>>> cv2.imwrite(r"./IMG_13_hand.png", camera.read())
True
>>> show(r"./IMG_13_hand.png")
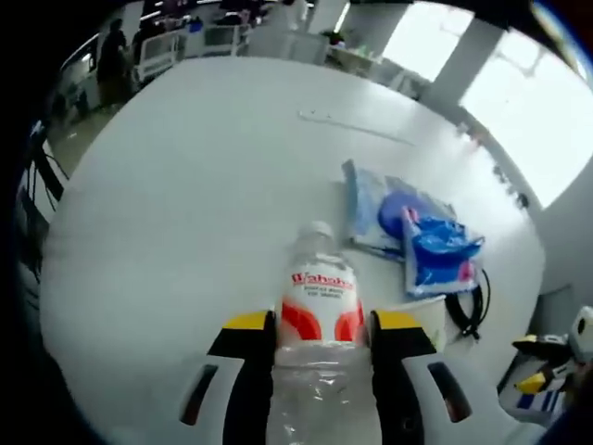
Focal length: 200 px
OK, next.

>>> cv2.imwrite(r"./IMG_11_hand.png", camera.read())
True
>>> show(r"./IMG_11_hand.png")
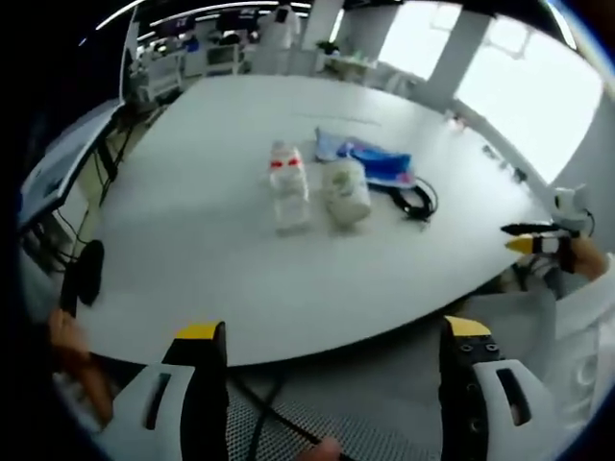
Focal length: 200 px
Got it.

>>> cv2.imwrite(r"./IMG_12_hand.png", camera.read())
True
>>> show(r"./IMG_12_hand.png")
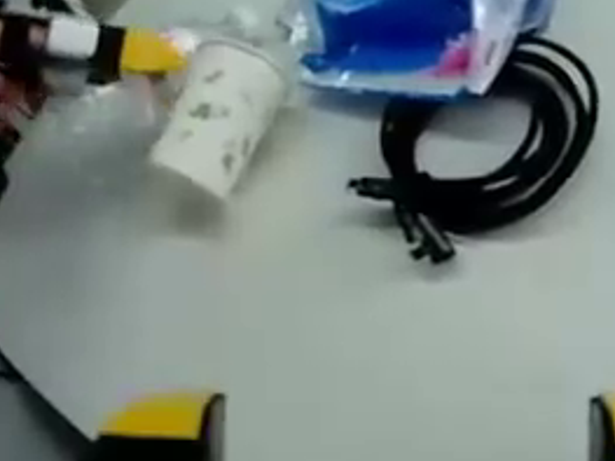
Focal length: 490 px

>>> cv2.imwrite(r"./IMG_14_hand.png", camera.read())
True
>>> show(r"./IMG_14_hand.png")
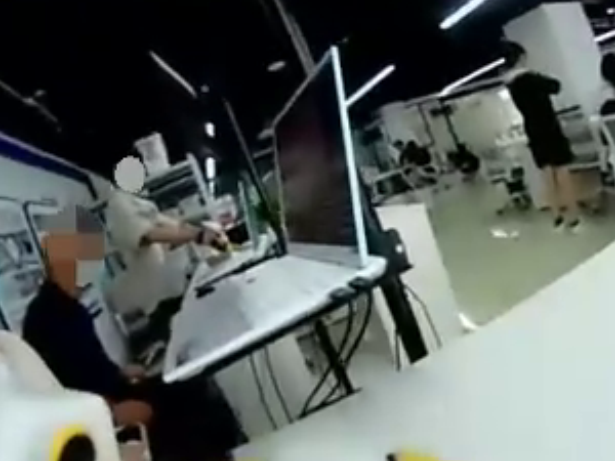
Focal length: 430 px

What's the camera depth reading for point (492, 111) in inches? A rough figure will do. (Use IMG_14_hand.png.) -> Approx. 197 in
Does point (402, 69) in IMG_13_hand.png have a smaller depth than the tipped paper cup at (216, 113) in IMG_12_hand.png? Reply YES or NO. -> NO
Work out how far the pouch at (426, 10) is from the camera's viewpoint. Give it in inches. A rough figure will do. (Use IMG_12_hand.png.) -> Approx. 9 in
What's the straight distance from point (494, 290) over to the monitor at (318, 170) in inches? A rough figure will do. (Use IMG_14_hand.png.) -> Approx. 93 in
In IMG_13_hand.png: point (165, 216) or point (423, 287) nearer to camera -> Point (165, 216)
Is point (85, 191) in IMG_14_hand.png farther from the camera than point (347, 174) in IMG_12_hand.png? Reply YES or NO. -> YES
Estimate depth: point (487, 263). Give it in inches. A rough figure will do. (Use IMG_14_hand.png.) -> Approx. 122 in
